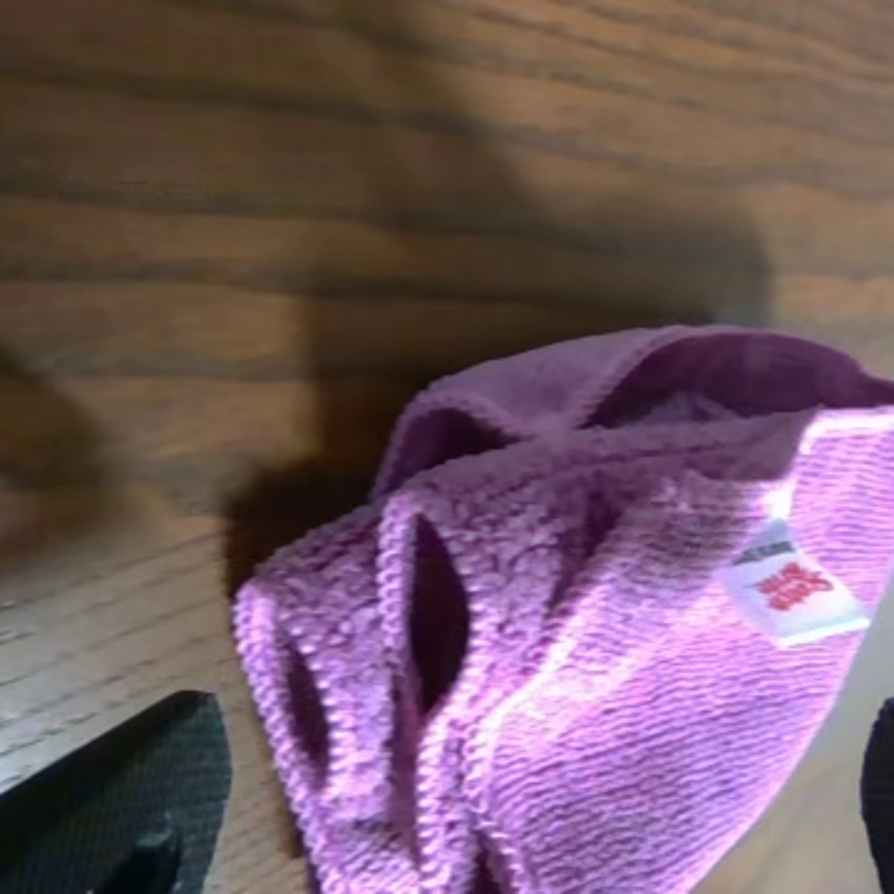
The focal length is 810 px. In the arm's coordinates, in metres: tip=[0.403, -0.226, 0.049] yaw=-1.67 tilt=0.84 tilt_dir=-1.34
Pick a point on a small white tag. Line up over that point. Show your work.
Small white tag: pixel (793, 597)
Where the gripper would land: (364, 645)
Gap right in the picture ~ 0.055 m
Gap up in the picture ~ 0.002 m
Picture right, in the arm's axes = (cos(yaw), sin(yaw)) = (cos(-1.67), sin(-1.67)) = (-0.099, -0.995)
Picture up, in the arm's axes = (-sin(yaw), cos(yaw)) = (0.995, -0.099)
Move = gap right * picture right + gap up * picture up = 0.055 * (-0.099, -0.995) + 0.002 * (0.995, -0.099) = (-0.003, -0.055) m
New position = tip + move = (0.403, -0.226) + (-0.003, -0.055) = (0.400, -0.281) m
Distance to move = sqrt((-0.003)**2 + (-0.055)**2) = 0.055 m
Lined up to begin with (within 0.02 m)? 0.055 >= 0.02, so no
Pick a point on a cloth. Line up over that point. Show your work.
Cloth: pixel (540, 718)
Where the gripper would land: (364, 645)
Gap right in the picture ~ 0.026 m
Gap up in the picture ~ -0.018 m
Picture right, in the arm's axes = (cos(yaw), sin(yaw)) = (cos(-1.67), sin(-1.67)) = (-0.099, -0.995)
Picture up, in the arm's axes = (-sin(yaw), cos(yaw)) = (0.995, -0.099)
Move = gap right * picture right + gap up * picture up = 0.026 * (-0.099, -0.995) + (-0.018) * (0.995, -0.099) = (-0.020, -0.024) m
New position = tip + move = (0.403, -0.226) + (-0.020, -0.024) = (0.383, -0.250) m
Distance to move = sqrt((-0.020)**2 + (-0.024)**2) = 0.031 m
Lined up to begin with (within 0.02 m)? 0.031 >= 0.02, so no
